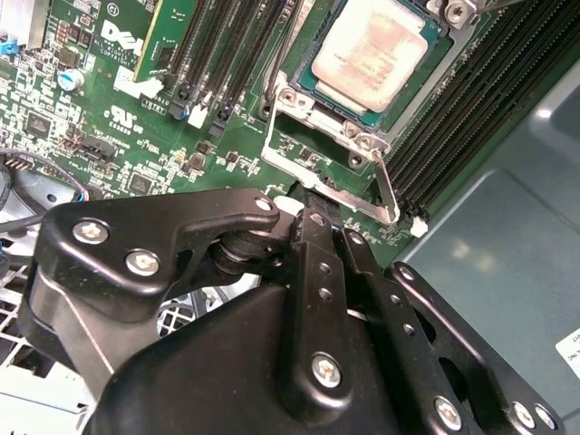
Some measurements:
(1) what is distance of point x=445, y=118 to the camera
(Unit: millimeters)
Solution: Looks like 186 millimeters.
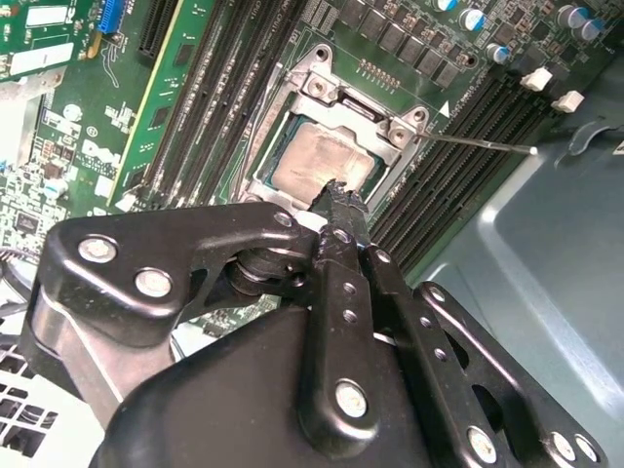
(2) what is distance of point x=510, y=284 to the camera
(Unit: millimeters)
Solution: Looks like 180 millimeters.
